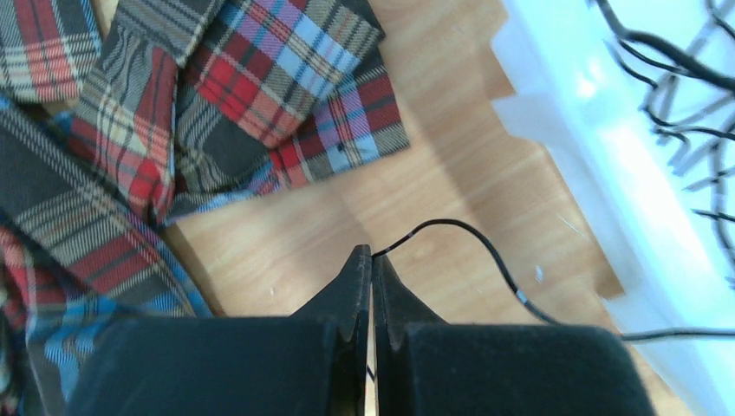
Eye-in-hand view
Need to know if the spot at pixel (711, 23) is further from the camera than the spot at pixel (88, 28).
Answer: no
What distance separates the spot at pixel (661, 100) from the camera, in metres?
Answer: 0.130 m
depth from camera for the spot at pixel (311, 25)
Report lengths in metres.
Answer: 0.129 m
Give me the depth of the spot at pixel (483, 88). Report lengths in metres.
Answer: 0.139 m
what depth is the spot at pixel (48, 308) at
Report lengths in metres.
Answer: 0.148 m
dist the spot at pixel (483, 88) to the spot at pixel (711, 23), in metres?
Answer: 0.074 m
